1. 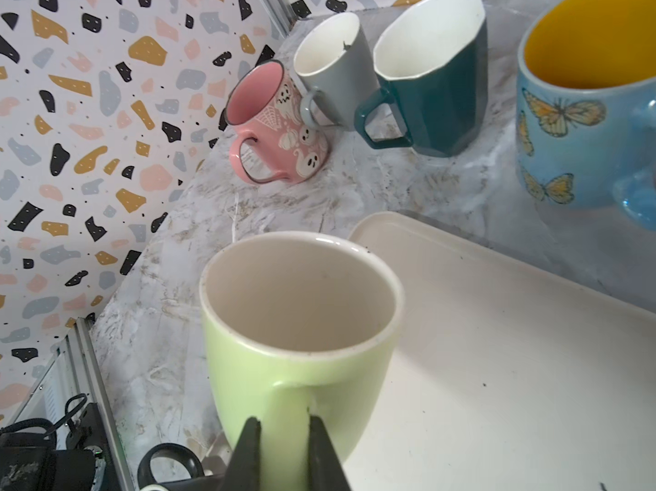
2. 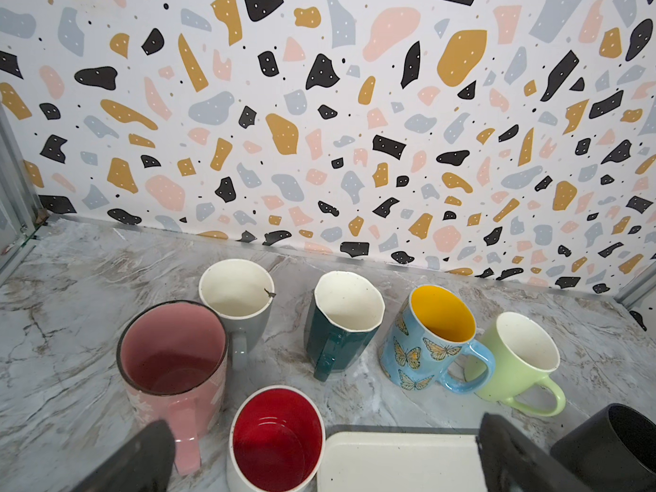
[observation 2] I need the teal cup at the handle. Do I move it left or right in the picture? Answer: Right.
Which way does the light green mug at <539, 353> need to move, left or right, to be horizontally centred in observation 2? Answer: Left.
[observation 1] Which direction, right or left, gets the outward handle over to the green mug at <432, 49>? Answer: Right.
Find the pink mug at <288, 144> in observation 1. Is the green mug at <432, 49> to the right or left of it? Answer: Right.
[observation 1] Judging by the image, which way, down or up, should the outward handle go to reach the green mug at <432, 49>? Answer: Up.
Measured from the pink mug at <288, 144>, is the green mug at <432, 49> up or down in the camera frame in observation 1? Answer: Up.
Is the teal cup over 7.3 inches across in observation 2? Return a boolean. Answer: False
